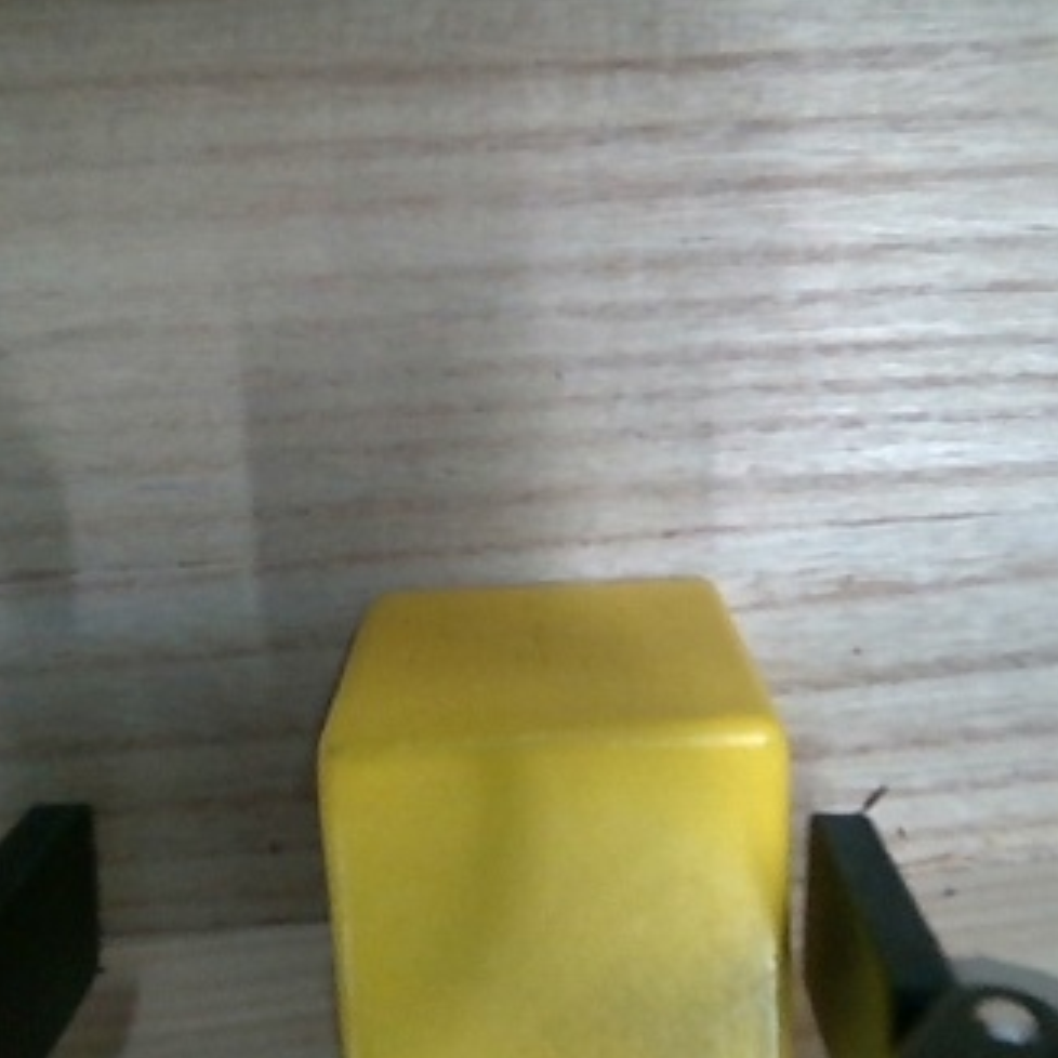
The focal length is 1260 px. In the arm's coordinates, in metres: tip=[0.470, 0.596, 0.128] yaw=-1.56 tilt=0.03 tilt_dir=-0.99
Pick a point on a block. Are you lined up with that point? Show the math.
Block: at (556, 855)
Spot straight below the gripper: (464, 848)
Offset right in the picture ~ 0.011 m
Offset up in the picture ~ 0.013 m
Picture right, in the arm's axes = (cos(yaw), sin(yaw)) = (cos(-1.56), sin(-1.56)) = (0.011, -1.000)
Picture up, in the arm's axes = (-sin(yaw), cos(yaw)) = (1.000, 0.011)
Move = offset right * picture right + offset up * picture up = 0.011 * (0.011, -1.000) + 0.013 * (1.000, 0.011) = (0.013, -0.011) m
Target = tip + move = (0.470, 0.596) + (0.013, -0.011) = (0.483, 0.585) m
Length of the move = sqrt(0.013**2 + (-0.011)**2) = 0.017 m
Lined up (within 0.02 m)? 0.017 < 0.02, so yes
